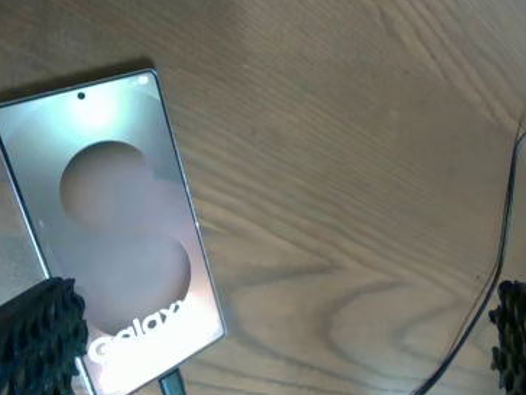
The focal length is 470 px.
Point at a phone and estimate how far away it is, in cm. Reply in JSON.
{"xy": [85, 139], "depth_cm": 22.3}
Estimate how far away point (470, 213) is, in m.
0.47
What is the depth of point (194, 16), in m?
0.26
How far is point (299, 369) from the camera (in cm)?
33.5
